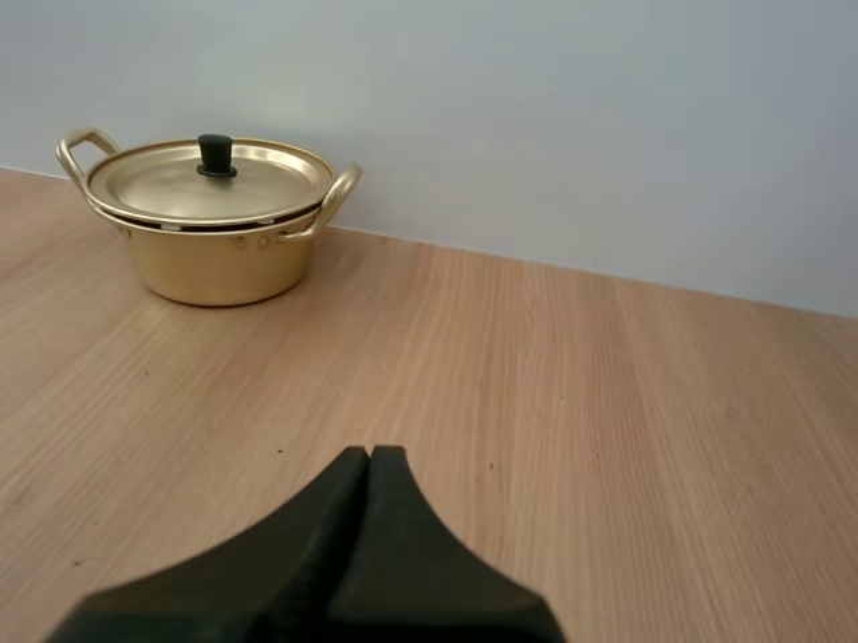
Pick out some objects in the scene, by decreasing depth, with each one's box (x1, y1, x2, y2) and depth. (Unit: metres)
- gold pot lid: [83, 135, 334, 226], 0.360 m
- gold metal pot: [56, 129, 362, 307], 0.314 m

